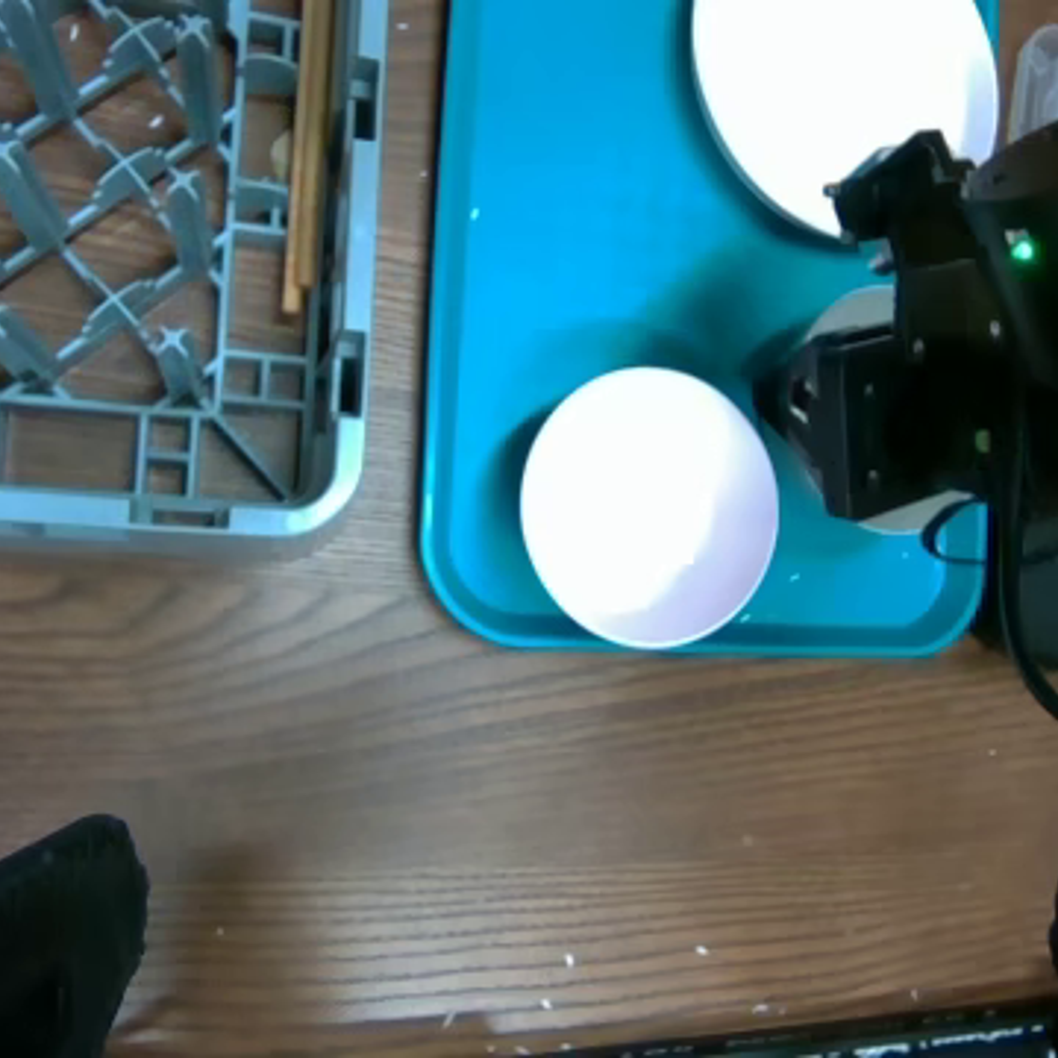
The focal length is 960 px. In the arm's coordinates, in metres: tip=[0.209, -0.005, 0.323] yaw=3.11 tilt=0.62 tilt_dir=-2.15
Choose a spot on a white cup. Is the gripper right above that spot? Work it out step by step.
White cup: at (648, 480)
Spot straight below the gripper: (321, 653)
Error right in the picture: about 0.139 m
Error up in the picture: about 0.079 m
Picture right, in the arm's axes = (cos(yaw), sin(yaw)) = (cos(3.11), sin(3.11)) = (-1.000, 0.032)
Picture up, in the arm's axes = (-sin(yaw), cos(yaw)) = (-0.032, -1.000)
Move = error right * picture right + error up * picture up = 0.139 * (-1.000, 0.032) + 0.079 * (-0.032, -1.000) = (-0.142, -0.075) m
Goal = tip + move = (0.209, -0.005) + (-0.142, -0.075) = (0.067, -0.080) m
Length of the move = sqrt((-0.142)^2 + (-0.075)^2) = 0.161 m
Lined up (within 0.02 m)? 0.161 >= 0.02, so no
